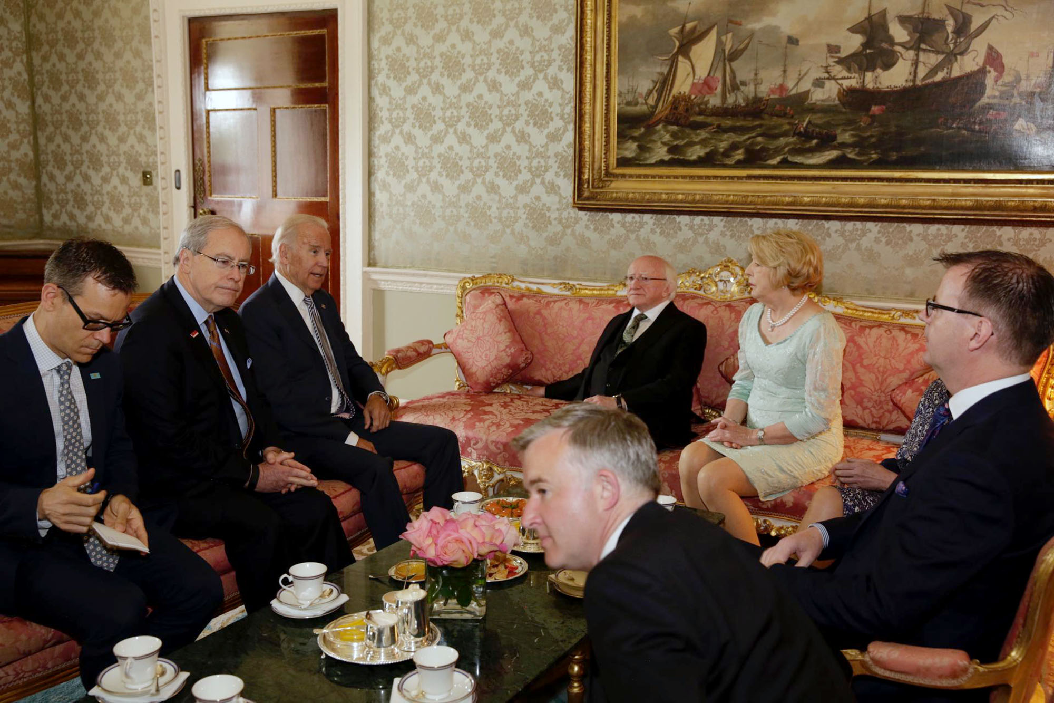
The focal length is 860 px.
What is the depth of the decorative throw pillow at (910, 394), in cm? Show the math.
Opposite edges: (932, 370), (905, 417)
Actual size ≈ 23.5 cm
Size in pixels = √((932 - 905)² + (417 - 370)²) = 54 px
Distance from the camera = focal length · actual size / size in pixels = 860 · 23.5 / 54 = 374.3 cm
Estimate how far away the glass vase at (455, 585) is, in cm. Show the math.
Opposite edges: (425, 587), (486, 587)
Actual size ≈ 15.5 cm
Size in pixels = 486 - 425 = 61 px
Distance from the camera = focal length · actual size / size in pixels = 860 · 15.5 / 61 = 218.5 cm
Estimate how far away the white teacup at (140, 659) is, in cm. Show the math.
Opposite edges: (137, 636), (137, 690)
Actual size ≈ 11.1 cm
Size in pixels = 690 - 636 = 54 px
Distance from the camera = focal length · actual size / size in pixels = 860 · 11.1 / 54 = 176.8 cm
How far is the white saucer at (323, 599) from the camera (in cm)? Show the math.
Opposite edges: (276, 598), (341, 592)
Actual size ≈ 16.5 cm
Size in pixels = √((341 - 276)² + (598 - 592)²) = 65 px
Distance from the camera = focal length · actual size / size in pixels = 860 · 16.5 / 65 = 218.3 cm
